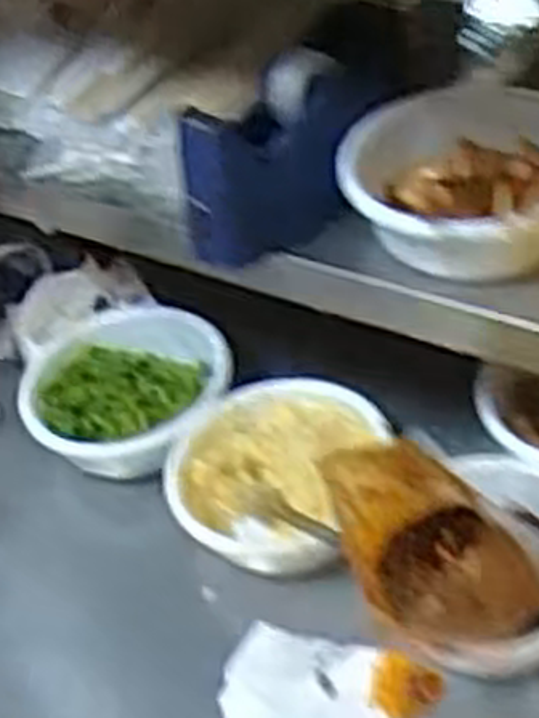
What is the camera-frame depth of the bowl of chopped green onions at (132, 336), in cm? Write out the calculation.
Edges: (18, 386), (230, 386)
Physical span parallel to the image plane: about 17.7 cm
Span in the image = 230 - 18 = 212 px
Focal length: about 1290 px
Depth = focal length * physical span / span in the image = 1290 * 17.7 / 212 = 107.7 cm
